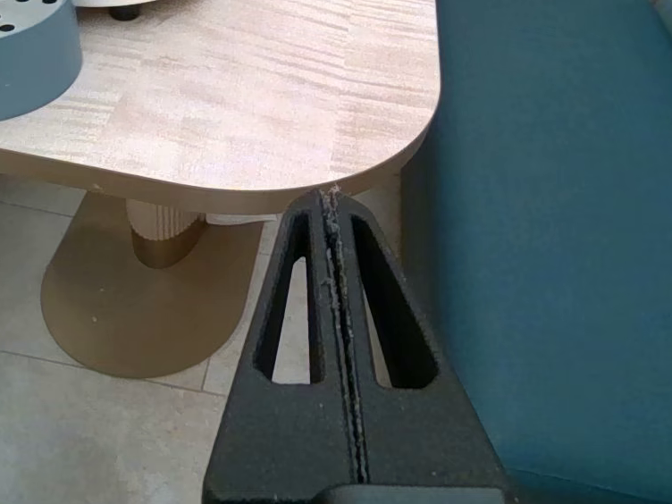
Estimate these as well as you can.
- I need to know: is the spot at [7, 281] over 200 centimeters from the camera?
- No.
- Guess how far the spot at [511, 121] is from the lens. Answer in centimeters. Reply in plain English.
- The range from the camera to the spot at [511, 121] is 93.6 centimeters.
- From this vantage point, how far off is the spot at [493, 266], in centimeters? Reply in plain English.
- The spot at [493, 266] lies at roughly 73.9 centimeters from the camera.
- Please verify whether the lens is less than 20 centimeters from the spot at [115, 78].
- No.
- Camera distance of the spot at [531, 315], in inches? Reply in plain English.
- Seen from the camera, the spot at [531, 315] lies at a depth of 27.7 inches.
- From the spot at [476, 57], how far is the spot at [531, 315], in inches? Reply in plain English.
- The direct distance between the spot at [476, 57] and the spot at [531, 315] works out to 21.0 inches.
